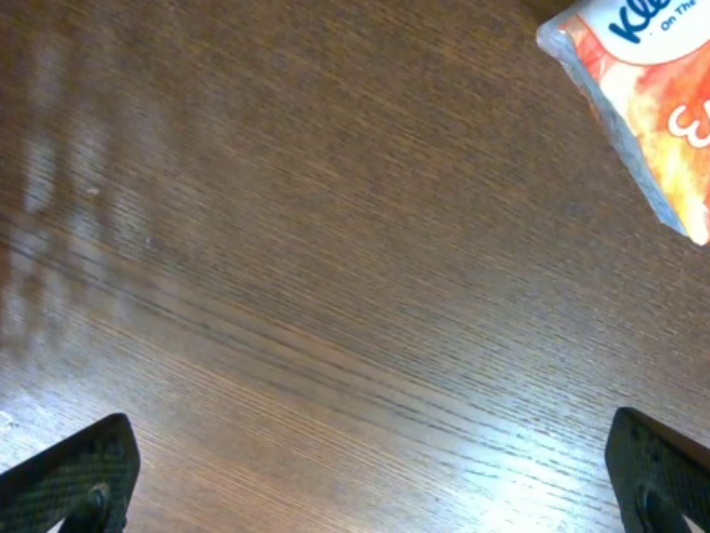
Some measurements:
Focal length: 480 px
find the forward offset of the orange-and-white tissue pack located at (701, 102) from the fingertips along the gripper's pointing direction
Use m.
about 0.053 m
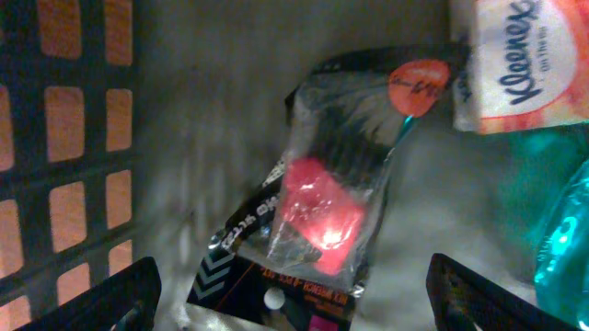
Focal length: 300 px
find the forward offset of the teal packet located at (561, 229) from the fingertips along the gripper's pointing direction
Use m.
about 0.023 m
